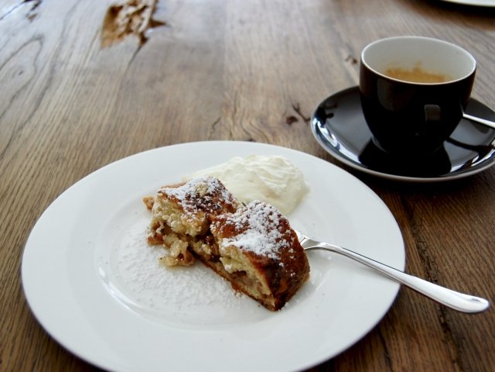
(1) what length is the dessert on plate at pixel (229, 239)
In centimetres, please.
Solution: 11.2 centimetres
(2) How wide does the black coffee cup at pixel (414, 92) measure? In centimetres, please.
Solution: 8.8 centimetres
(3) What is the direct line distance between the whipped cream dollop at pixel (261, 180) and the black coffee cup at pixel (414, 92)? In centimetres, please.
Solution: 12.2 centimetres
